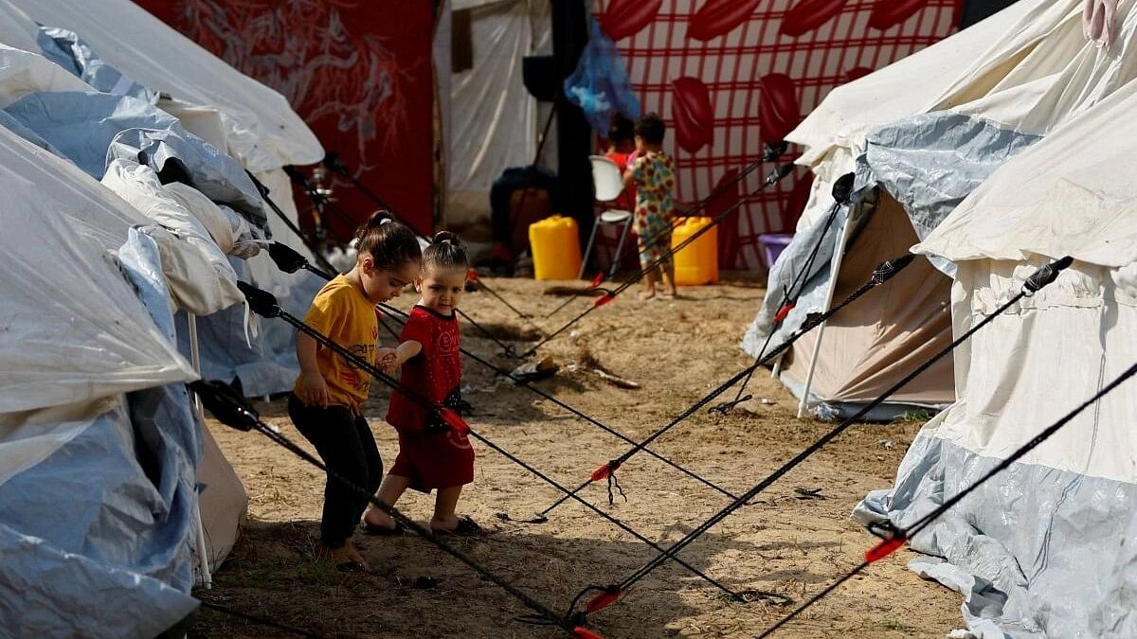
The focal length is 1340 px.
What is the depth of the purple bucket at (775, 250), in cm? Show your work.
Edge pixels: (770, 233), (770, 268)
True span: about 24.6 cm
Span in the image = 268 - 233 = 35 px
Depth = focal length * true span / span in the image = 1340 * 24.6 / 35 = 941.8 cm
